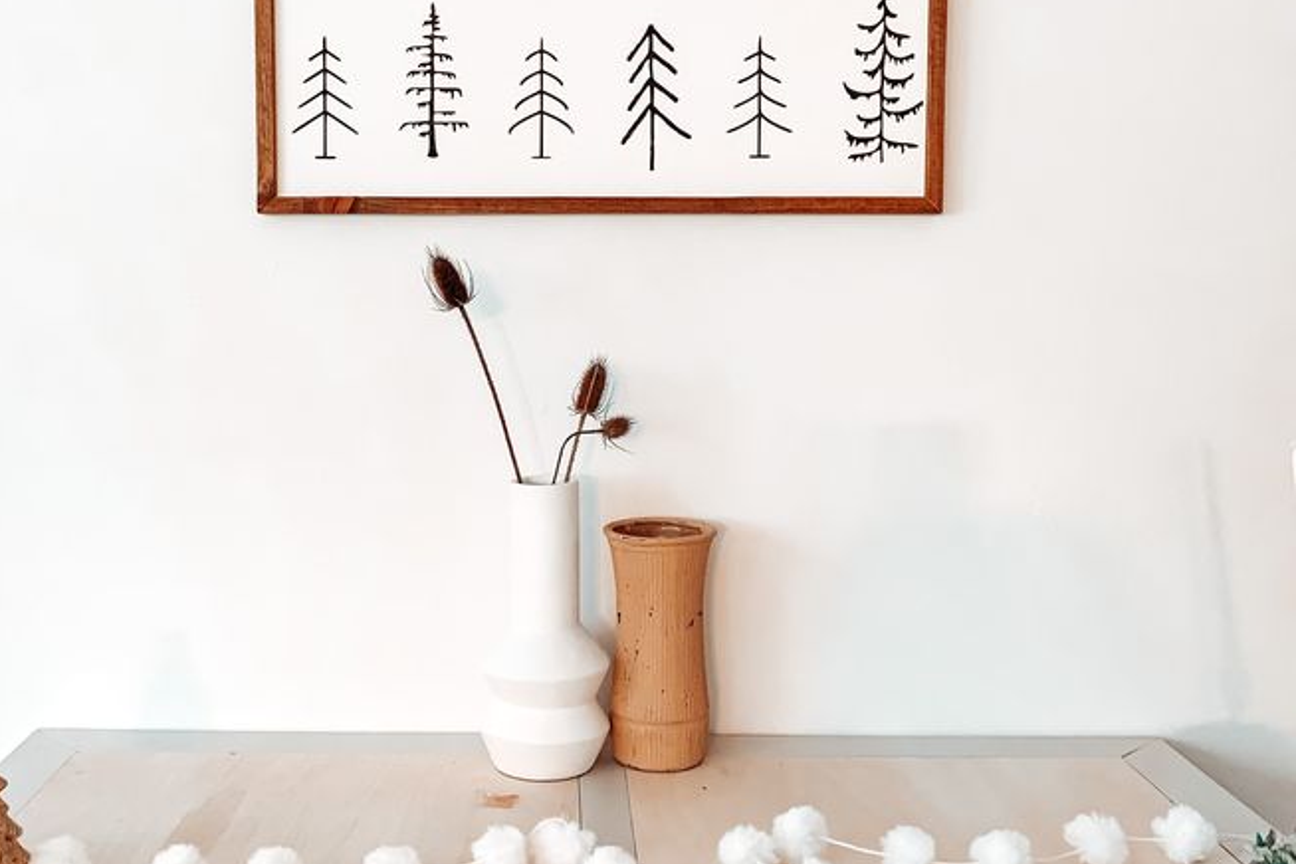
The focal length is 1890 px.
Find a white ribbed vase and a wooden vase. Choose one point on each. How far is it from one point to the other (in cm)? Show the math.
White ribbed vase: pixel (545, 648), depth ~ 188.3 cm
Wooden vase: pixel (660, 643), depth ~ 190.4 cm
Gap across the image ~ 11.6 cm
Depth gap = 190.4 - 188.3 = 2.1 cm
Straight-line distance = sqrt(gap across the image**2 + depth gap**2) = sqrt(11.6**2 + 2.1**2) = 11.8 cm
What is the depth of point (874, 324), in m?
2.04
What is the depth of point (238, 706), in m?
2.05
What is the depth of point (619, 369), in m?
2.03
